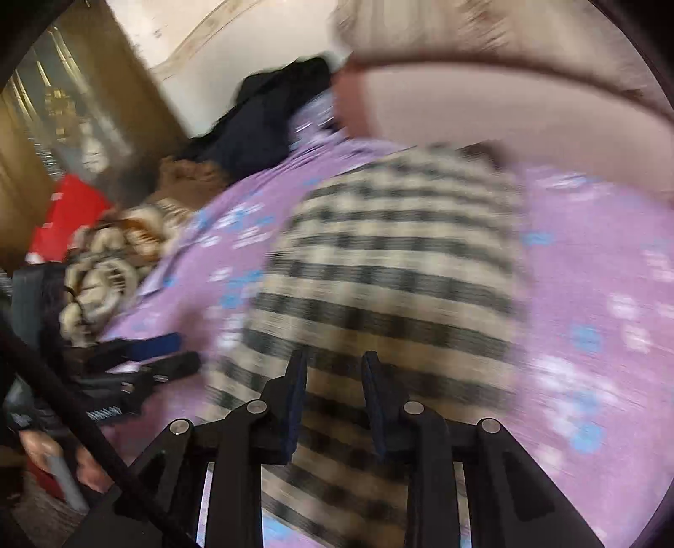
- For pixel [129, 175] and pixel [487, 440], which is farther from the camera? Reply in plain English.
- Pixel [129, 175] sits farther back.
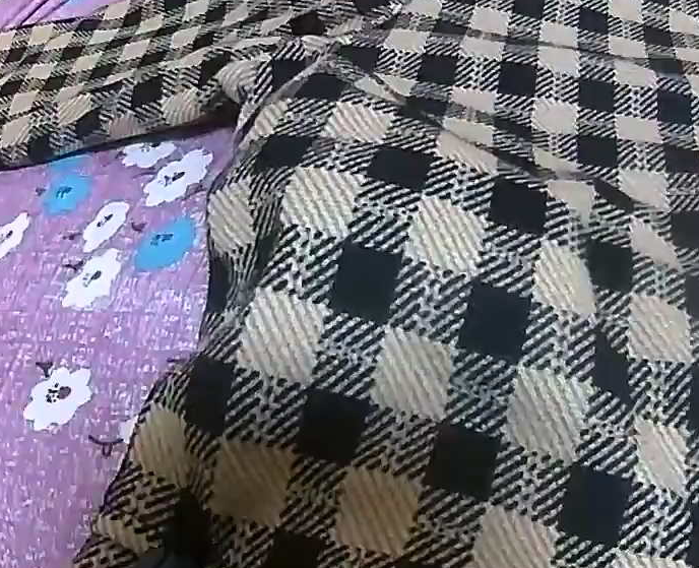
- For pixel [119, 262] and pixel [443, 247], which is farther from the camera? Reply in plain English.
- Pixel [119, 262] sits farther back.
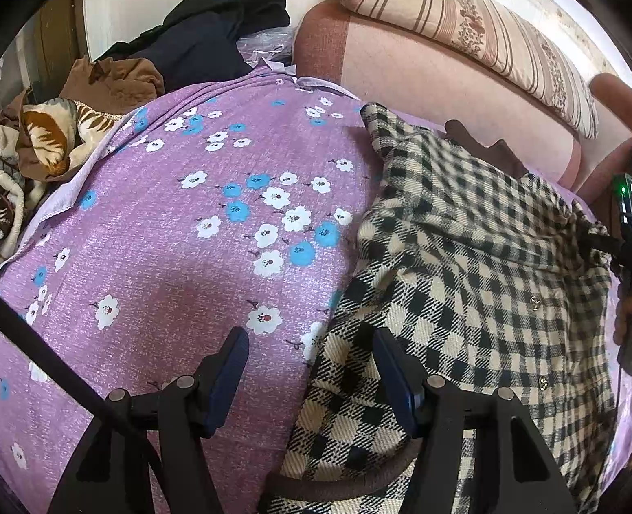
- For pixel [435, 277] and pixel [339, 440], which is farther from the camera? Reply in plain English.
- Pixel [435, 277] sits farther back.
